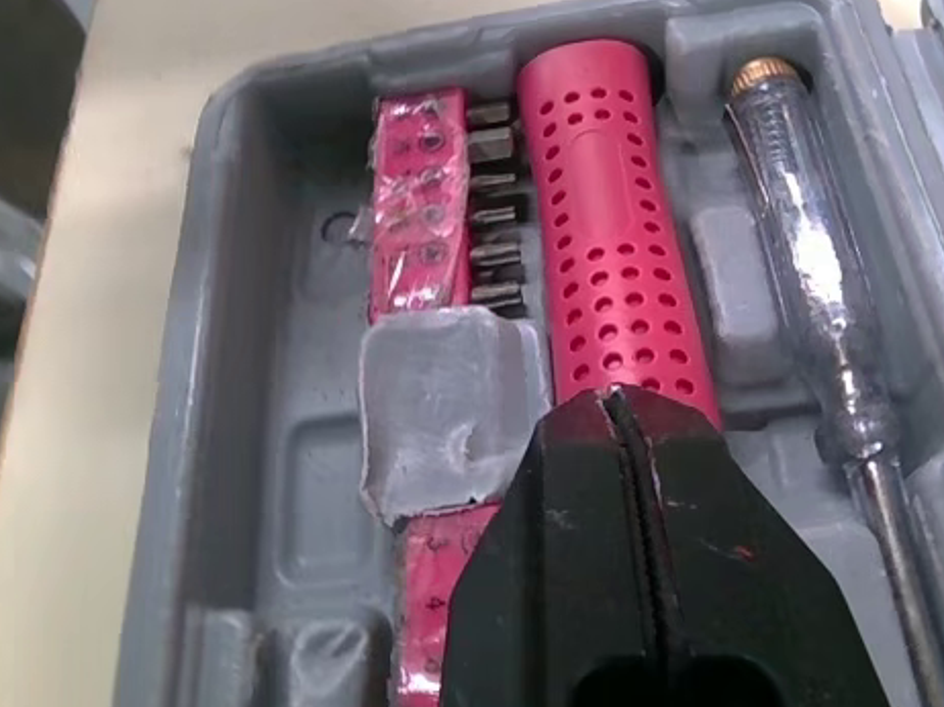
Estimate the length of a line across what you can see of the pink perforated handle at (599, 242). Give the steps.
Physical span ≈ 2.0 cm
Edge pixels: (545, 253), (675, 228)
Span in pixels = √((675 − 545)² + (253 − 228)²) = 132 px
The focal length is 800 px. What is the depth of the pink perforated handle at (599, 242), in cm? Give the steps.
Depth = focal length × physical span / span in pixels = 800 × 2.0 / 132 = 12.1 cm
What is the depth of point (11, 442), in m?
0.140
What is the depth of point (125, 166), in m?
0.164
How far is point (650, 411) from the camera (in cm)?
9.5
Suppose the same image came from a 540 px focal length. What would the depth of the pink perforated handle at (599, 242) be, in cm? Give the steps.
Depth = focal length × physical span / span in pixels = 540 × 2.0 / 132 = 8.2 cm
